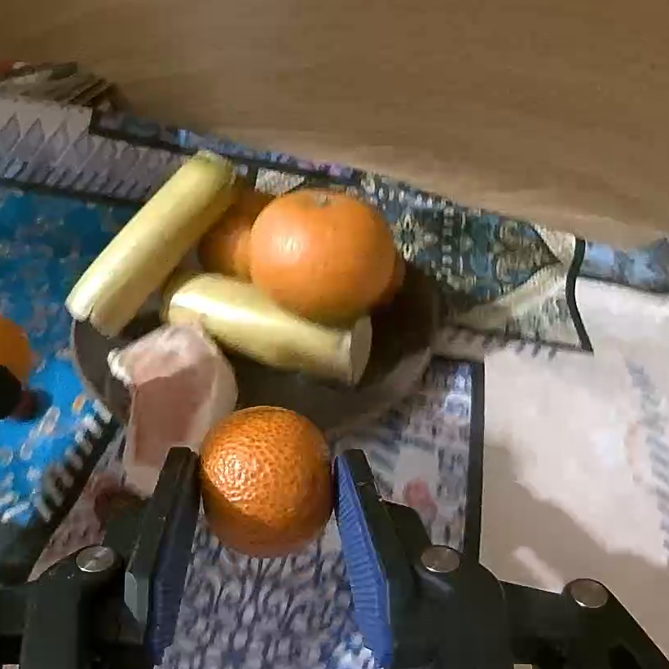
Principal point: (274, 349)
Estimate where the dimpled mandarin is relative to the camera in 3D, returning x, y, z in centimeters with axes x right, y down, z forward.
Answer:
(0.1, 3.0, 10.8)
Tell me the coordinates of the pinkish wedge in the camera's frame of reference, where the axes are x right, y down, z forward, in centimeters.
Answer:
(-3.3, 1.9, 19.9)
